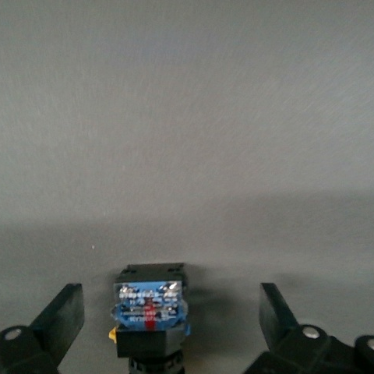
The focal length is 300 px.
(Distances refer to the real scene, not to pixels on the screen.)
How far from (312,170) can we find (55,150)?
0.466 ft

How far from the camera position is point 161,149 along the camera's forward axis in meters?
0.165

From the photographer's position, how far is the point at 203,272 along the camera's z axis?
6.67 inches

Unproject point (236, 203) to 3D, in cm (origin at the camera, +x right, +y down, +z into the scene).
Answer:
(2.8, 0.9, 16.7)

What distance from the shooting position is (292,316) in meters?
0.117

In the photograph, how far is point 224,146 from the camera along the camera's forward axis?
0.541ft

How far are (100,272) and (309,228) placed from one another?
0.392 ft

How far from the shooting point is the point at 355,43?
0.162 metres

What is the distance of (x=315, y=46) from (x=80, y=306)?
0.183m

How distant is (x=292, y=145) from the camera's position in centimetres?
16.5

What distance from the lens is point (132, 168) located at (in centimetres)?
16.6

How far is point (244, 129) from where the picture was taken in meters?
0.164

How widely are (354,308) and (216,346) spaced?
3.19 inches

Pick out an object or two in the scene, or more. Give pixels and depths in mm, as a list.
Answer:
- yellow-capped button [149,308]: 144 mm

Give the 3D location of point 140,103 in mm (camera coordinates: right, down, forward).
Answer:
(-25, -45, 164)
